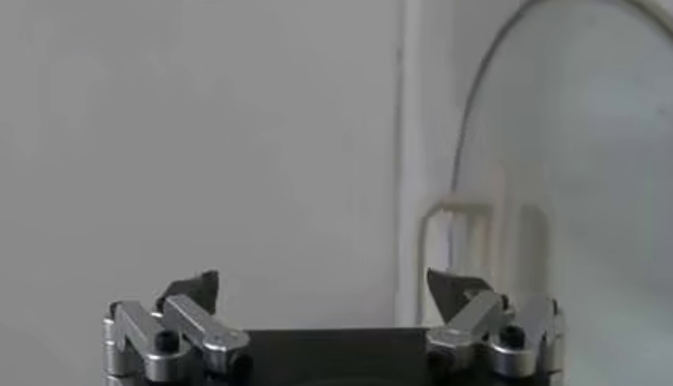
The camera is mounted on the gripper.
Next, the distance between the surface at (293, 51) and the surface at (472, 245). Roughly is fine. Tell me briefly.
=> Straight line: 428 mm.
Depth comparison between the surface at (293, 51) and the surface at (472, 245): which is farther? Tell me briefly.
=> The surface at (293, 51), I'd say.
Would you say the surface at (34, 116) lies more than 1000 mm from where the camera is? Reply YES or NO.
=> NO
